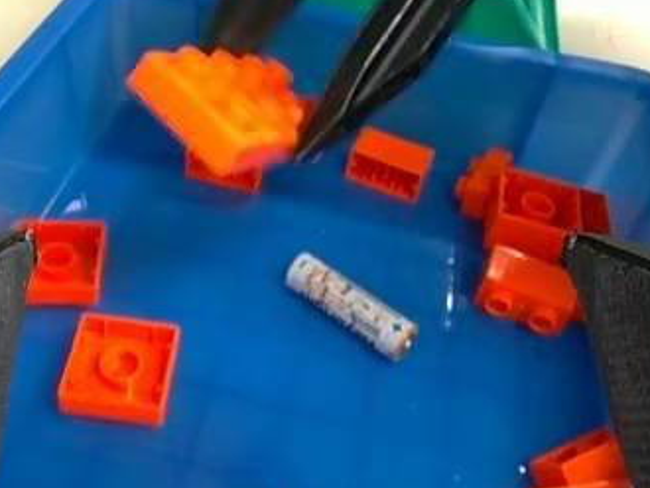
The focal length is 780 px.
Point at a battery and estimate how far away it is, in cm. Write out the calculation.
Pixel: (349, 305)
Opposite edges: (289, 265), (410, 347)
Size in the image = sqrt((410 - 289)^2 + (347 - 265)^2) = 146 px
Actual size ≈ 4.8 cm
Depth = focal length * actual size / size in the image = 780 * 4.8 / 146 = 25.6 cm
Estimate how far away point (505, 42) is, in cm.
30.1
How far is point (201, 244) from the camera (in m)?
0.283
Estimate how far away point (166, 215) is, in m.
0.293
